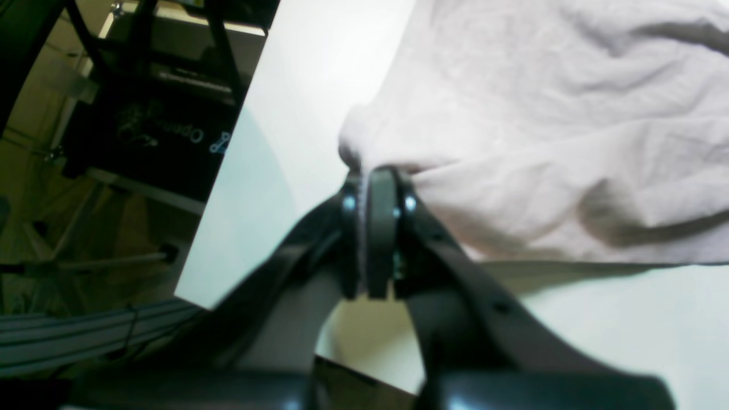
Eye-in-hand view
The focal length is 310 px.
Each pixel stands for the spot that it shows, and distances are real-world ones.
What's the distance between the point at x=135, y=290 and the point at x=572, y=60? Looks like 146.6 centimeters.
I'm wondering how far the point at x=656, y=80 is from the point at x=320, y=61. It's about 28.0 centimeters.
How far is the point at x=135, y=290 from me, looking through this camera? Approximately 116.6 centimeters.
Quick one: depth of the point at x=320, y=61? Approximately 31.1 centimeters.
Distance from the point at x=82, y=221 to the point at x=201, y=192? Around 84.3 centimeters, point to point.
